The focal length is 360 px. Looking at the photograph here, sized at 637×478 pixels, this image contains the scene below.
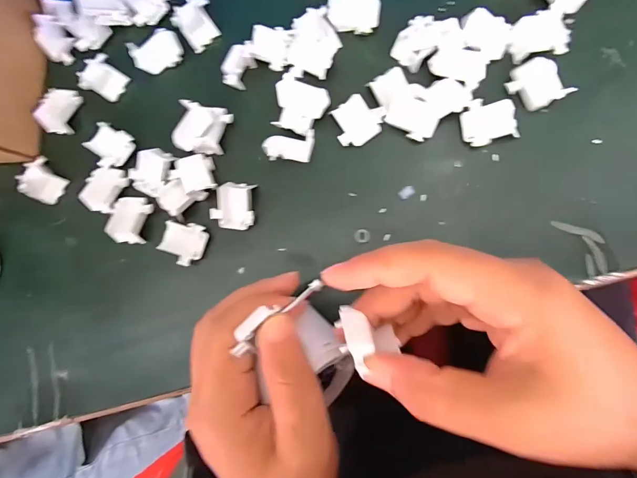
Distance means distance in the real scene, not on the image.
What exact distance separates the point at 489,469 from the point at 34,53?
1.613ft

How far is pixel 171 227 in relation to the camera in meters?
0.259

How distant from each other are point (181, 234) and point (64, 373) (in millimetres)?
141

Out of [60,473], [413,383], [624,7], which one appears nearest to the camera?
[413,383]

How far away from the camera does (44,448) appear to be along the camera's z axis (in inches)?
23.29

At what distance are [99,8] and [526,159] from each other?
0.324 metres

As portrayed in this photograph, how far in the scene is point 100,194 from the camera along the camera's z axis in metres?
0.276

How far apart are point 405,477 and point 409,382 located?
0.239 m

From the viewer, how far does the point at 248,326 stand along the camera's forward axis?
0.170m

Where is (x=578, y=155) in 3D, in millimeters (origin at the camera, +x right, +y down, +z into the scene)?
(167, -54, 226)

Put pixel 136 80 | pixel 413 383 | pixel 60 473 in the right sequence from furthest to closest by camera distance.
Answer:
1. pixel 60 473
2. pixel 136 80
3. pixel 413 383

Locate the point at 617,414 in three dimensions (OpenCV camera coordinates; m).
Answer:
(0.106, 0.062, 0.124)

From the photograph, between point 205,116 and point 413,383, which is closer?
point 413,383

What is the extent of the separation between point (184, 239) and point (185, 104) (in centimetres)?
9.6

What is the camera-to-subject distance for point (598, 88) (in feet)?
0.744

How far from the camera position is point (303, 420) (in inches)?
6.30

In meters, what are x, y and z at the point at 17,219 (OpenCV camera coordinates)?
(-0.246, -0.016, 0.306)

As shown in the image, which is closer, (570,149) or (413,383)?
(413,383)

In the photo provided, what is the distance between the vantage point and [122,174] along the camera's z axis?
27.8 centimetres

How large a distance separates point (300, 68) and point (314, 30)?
0.028 m

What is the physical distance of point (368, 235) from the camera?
244mm

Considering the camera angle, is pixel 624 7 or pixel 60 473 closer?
pixel 624 7

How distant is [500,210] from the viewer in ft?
0.758
